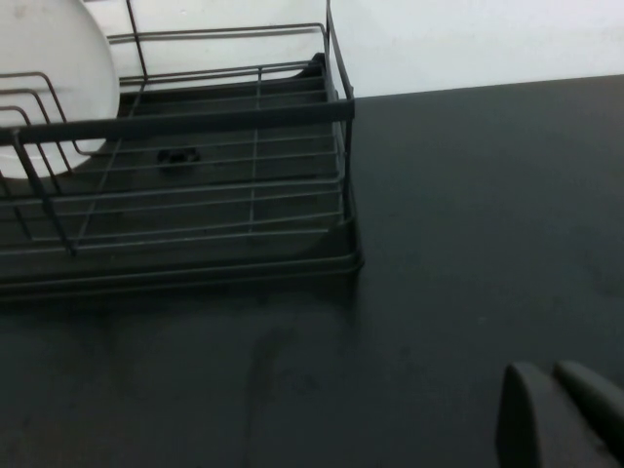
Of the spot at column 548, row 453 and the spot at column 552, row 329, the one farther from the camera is the spot at column 552, row 329.
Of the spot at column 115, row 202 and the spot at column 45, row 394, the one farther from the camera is the spot at column 115, row 202.
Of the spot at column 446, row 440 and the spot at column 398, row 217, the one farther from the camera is the spot at column 398, row 217.
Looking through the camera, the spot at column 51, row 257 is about 42.8 centimetres away.
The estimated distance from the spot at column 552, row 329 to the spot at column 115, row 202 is 34.3 centimetres.
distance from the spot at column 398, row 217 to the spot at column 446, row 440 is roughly 19.2 centimetres
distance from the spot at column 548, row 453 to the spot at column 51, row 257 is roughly 40.9 centimetres
